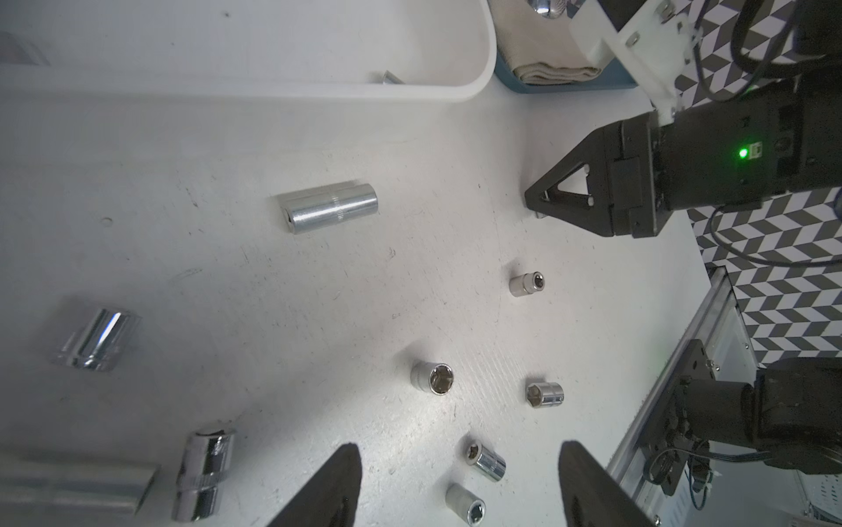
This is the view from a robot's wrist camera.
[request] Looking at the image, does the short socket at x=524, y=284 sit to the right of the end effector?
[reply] Yes.
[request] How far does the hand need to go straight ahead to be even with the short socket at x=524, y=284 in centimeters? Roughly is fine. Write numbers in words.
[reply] Fourteen centimetres.
